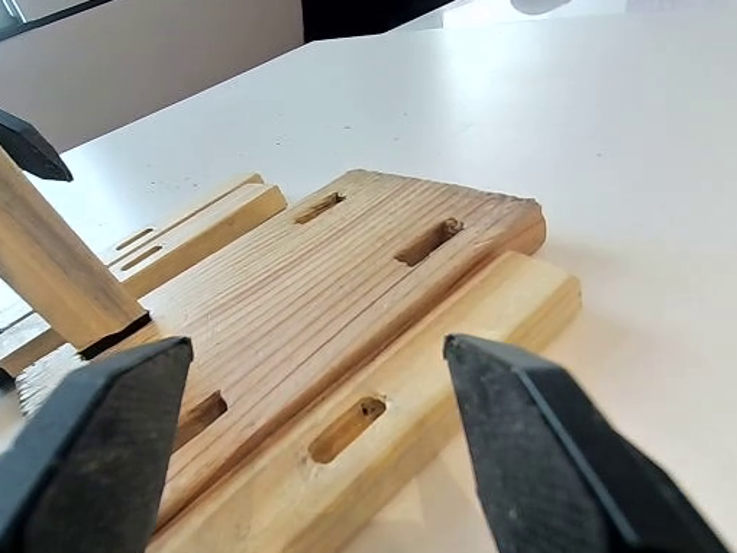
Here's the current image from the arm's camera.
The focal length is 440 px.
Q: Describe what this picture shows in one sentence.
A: Slotted pieces of light brown wood lie on a smooth white surface, with dark gripper fingers in the foreground.
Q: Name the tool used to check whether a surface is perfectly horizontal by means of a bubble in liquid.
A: A spirit level
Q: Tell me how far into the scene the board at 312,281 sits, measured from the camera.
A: 19.4 centimetres.
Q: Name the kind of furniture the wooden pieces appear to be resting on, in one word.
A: Table
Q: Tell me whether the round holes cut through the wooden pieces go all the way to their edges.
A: The holes are elongated slots, not round.
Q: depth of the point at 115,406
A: 6.6 centimetres.
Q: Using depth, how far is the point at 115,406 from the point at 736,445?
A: 16.3 centimetres.
